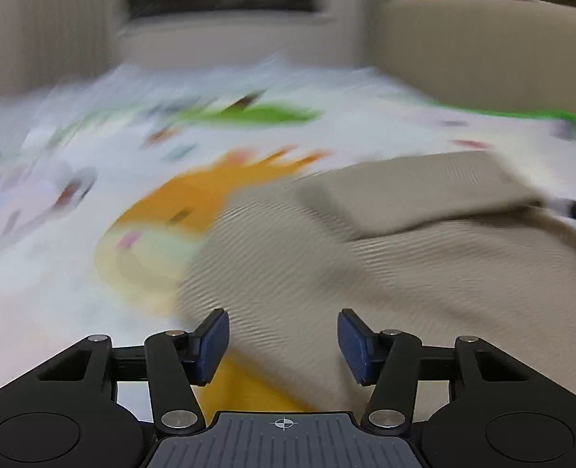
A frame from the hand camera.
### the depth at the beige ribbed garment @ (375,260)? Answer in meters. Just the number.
0.227

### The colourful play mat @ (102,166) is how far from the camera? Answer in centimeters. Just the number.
40.9

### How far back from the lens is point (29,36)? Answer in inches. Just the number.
58.9

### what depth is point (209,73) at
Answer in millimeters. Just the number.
1102

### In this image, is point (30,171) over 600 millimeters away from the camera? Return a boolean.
false

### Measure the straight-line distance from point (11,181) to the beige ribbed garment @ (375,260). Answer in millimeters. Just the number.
479

